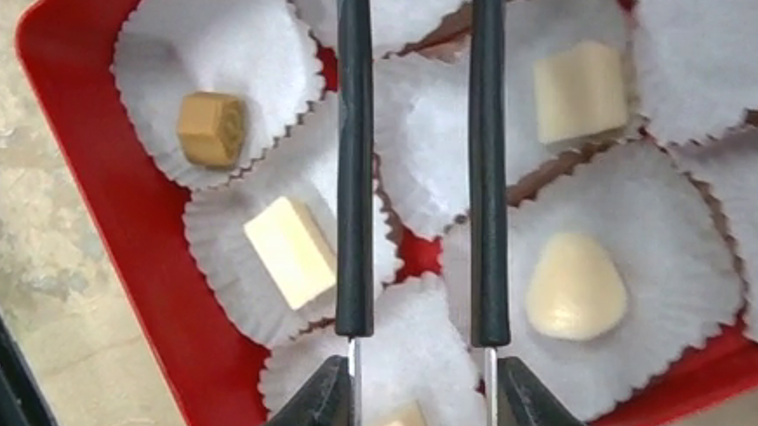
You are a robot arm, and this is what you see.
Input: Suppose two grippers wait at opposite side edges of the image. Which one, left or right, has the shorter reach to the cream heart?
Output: Right.
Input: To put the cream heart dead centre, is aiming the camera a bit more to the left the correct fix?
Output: No.
